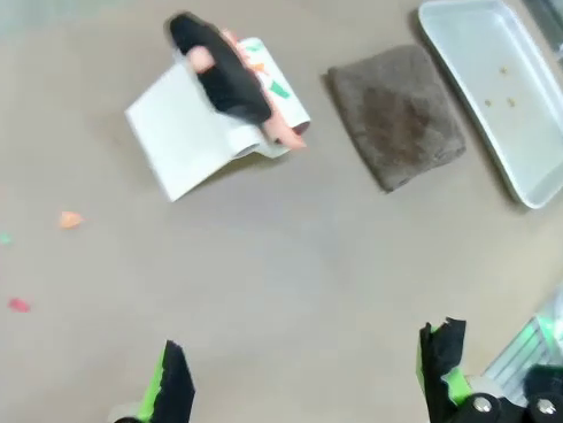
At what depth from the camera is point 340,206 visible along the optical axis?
448 millimetres

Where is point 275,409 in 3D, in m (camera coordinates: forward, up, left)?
(0.368, -0.191, 0.008)

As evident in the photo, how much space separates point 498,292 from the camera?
1.671 feet

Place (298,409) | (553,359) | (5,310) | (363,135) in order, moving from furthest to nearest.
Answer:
(553,359), (363,135), (298,409), (5,310)

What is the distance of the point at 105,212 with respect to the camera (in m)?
0.360

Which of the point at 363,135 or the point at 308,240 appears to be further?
the point at 363,135

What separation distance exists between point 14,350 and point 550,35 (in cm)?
419.5

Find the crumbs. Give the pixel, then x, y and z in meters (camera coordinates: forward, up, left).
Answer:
(69,220), at (0.346, -0.005, 0.194)

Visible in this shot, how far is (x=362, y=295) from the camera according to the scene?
432 millimetres

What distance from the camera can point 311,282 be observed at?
1.361 ft

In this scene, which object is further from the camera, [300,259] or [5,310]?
[300,259]

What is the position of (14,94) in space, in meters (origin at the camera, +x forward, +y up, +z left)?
(0.350, 0.122, 0.272)

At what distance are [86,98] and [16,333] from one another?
0.234 metres

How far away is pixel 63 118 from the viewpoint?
1.197 feet

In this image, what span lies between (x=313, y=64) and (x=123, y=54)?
0.729 feet

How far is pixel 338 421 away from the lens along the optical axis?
1.271 ft

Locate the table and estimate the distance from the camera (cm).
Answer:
[279, 278], 40.4 cm

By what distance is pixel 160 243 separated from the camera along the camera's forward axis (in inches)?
14.62

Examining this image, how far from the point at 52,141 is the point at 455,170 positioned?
1.605 ft
